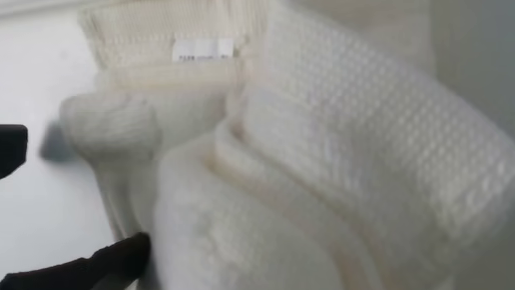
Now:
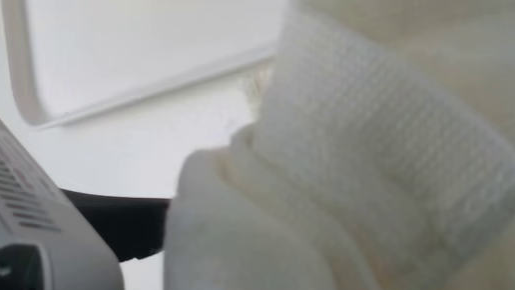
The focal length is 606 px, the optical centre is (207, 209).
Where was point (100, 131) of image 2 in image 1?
out of view
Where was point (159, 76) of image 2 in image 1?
out of view
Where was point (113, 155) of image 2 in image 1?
out of view
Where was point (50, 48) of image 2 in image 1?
out of view
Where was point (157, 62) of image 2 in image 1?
out of view
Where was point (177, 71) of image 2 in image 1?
out of view
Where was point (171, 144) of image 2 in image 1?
[10, 67]
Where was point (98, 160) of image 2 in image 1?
out of view
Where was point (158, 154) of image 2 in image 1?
out of view
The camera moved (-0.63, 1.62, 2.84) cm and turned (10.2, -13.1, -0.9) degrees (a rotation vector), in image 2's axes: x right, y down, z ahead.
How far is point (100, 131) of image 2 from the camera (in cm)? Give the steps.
In image 1: out of view, so can't triangulate
Depth by eye ≈ 33.8 cm
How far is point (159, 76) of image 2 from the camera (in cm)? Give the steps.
In image 1: out of view, so can't triangulate
Depth by eye ≈ 28.7 cm
